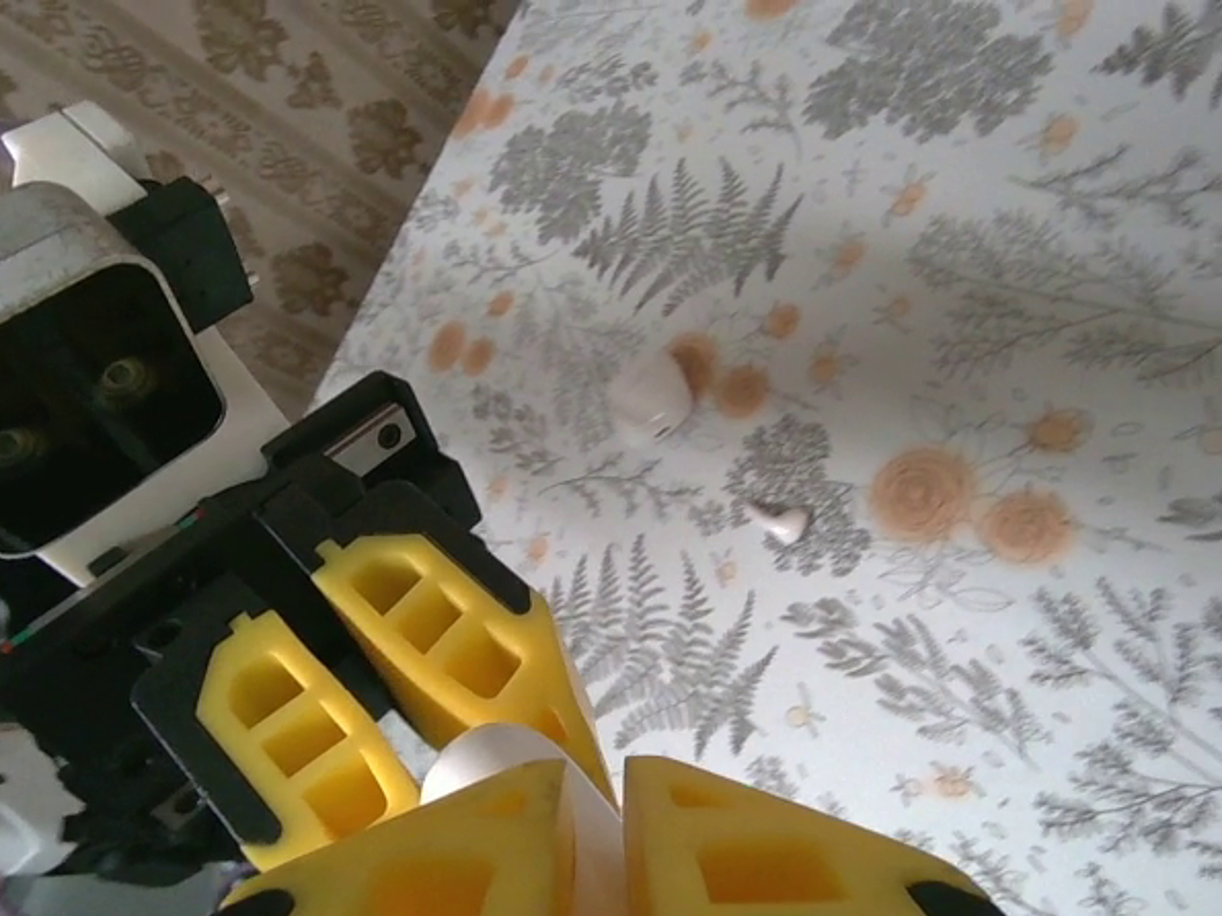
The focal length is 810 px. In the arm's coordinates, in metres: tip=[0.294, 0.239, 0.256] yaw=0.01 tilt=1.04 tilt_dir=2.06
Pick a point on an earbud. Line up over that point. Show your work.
Earbud: pixel (650, 399)
Where the gripper would land: (616, 799)
Offset right in the image ≈ -0.131 m (as if seen from straight overhead; perspective puts the point's pixel right of the landing spot)
Offset up in the image ≈ 0.208 m
Image right, in the arm's axes = (cos(yaw), sin(yaw)) = (cos(0.01), sin(0.01)) = (1.000, 0.010)
Image up, in the arm's axes = (-sin(yaw), cos(yaw)) = (-0.010, 1.000)
Move = offset right × image right + offset up × image up = -0.131 × (1.000, 0.010) + 0.208 × (-0.010, 1.000) = (-0.133, 0.207) m
New position = tip + move = (0.294, 0.239) + (-0.133, 0.207) = (0.161, 0.446) m
Length of the move = √((-0.133)² + 0.207²) = 0.246 m
Already lined up (within 0.02 m)? 0.246 ≥ 0.02, so no
